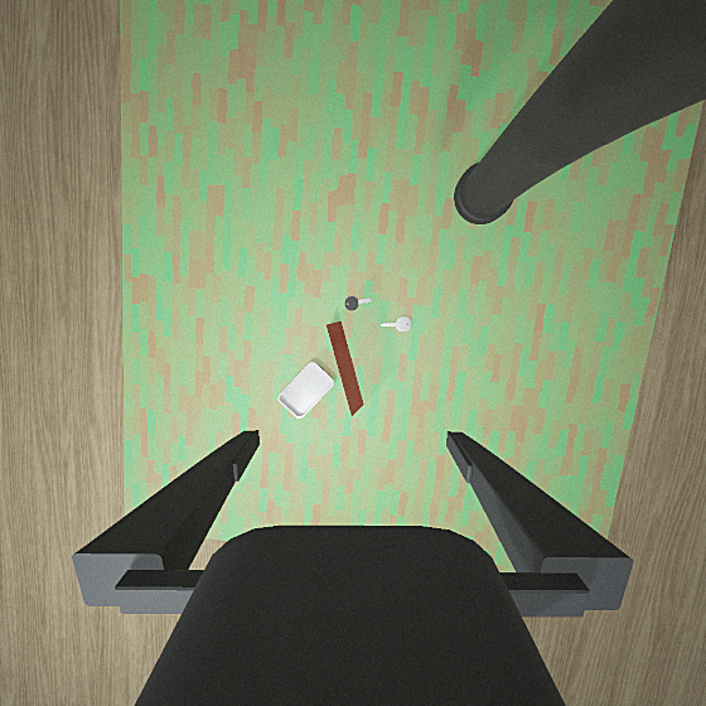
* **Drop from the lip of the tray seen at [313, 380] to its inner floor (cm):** 1.2 centimeters
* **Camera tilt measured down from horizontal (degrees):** 82°
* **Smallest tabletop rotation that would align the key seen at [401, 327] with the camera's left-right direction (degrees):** 1°
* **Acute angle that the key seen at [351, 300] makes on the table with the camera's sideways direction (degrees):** 28°
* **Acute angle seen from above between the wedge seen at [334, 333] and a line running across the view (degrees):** 75°
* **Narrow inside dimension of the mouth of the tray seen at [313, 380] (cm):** 5.3 centimeters
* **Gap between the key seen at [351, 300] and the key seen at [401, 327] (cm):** 4.2 centimeters
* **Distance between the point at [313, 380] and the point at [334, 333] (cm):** 9.9 centimeters
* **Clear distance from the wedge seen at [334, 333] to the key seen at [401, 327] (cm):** 6.4 centimeters
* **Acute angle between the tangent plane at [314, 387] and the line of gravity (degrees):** 89°
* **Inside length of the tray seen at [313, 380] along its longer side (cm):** 9.1 centimeters
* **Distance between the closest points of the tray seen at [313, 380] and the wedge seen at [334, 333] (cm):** 1.9 centimeters
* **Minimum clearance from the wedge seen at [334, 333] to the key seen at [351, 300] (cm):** 2.2 centimeters
